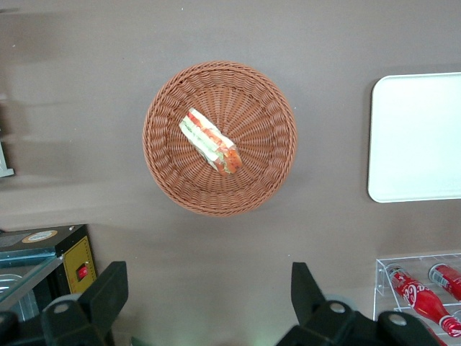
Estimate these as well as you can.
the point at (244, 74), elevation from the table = 4.7 cm
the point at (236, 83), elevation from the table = 2.3 cm
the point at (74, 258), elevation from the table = 7.8 cm
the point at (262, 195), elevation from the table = 4.6 cm
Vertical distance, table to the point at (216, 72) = 4.3 cm
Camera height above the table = 59.2 cm
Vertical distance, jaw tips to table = 44.1 cm
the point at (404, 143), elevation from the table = 0.0 cm
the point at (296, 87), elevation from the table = 0.0 cm
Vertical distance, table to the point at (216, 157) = 13.3 cm
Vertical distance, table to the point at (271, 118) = 1.9 cm
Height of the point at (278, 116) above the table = 3.4 cm
